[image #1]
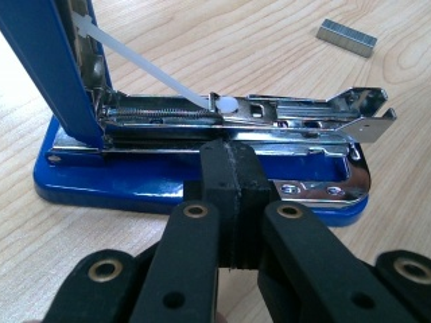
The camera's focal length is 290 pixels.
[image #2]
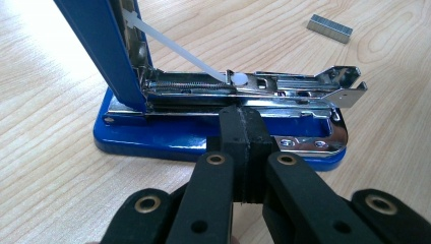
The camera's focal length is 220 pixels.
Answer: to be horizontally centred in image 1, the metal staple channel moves left.
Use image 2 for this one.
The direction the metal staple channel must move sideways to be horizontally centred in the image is left.
